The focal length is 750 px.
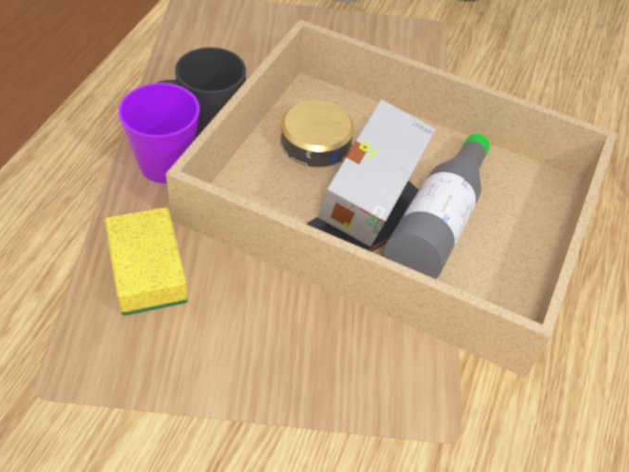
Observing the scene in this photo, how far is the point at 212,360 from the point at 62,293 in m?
0.169

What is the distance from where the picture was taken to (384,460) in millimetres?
663

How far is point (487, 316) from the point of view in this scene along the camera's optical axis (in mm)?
683

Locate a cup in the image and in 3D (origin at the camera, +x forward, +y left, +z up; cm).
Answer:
[159, 118], at (85.0, 17.5, 13.3)

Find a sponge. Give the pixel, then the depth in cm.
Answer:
[145,261], 73.2 cm

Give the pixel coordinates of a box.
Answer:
(375, 172)

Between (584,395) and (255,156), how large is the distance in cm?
44.0

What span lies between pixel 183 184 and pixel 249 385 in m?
0.211

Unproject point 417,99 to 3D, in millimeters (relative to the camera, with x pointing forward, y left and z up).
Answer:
(920, -127, 167)

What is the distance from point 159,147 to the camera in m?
0.786

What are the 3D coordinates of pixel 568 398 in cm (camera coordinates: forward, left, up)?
(71.3, -24.2, -15.5)

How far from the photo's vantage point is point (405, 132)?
756 millimetres

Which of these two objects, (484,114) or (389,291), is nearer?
(389,291)

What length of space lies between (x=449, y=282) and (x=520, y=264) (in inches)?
3.35

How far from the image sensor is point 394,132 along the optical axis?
0.754m

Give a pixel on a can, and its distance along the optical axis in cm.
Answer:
(316, 134), 85.6 cm

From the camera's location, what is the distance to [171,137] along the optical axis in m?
0.776

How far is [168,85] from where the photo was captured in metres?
0.822

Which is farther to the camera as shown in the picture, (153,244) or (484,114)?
(484,114)

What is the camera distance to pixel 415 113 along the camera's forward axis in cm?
93.8

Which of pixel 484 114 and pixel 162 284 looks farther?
pixel 484 114
